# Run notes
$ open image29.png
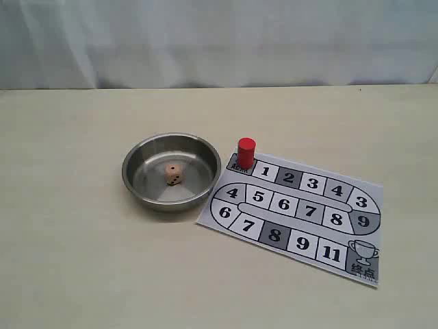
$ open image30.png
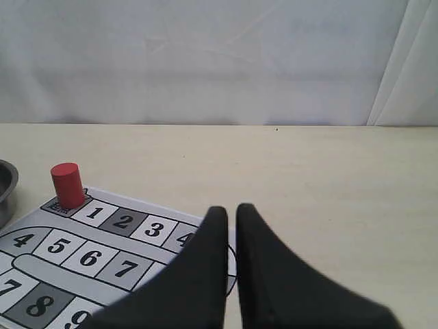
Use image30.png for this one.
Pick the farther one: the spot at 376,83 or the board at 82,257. the spot at 376,83
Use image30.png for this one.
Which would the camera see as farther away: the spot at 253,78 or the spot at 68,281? the spot at 253,78
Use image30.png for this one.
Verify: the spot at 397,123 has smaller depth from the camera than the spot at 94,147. no
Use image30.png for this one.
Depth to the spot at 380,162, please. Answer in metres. 0.590 m
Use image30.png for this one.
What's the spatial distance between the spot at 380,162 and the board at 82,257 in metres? 0.492 m
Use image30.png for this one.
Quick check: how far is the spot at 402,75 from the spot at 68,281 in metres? 0.675 m
